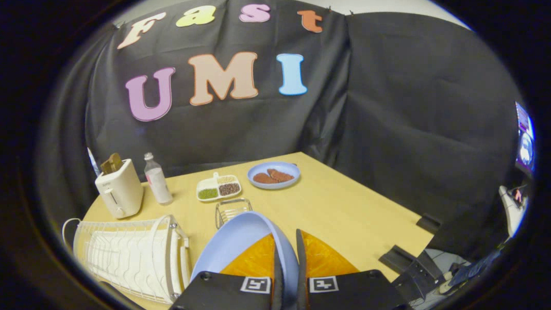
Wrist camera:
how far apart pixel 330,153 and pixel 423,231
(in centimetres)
85.1 cm

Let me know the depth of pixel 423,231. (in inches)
10.7 in

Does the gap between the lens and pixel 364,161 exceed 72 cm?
yep

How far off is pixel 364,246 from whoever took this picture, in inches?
11.3 in

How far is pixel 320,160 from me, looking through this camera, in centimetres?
103.9 cm

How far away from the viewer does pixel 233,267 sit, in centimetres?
7.7 cm

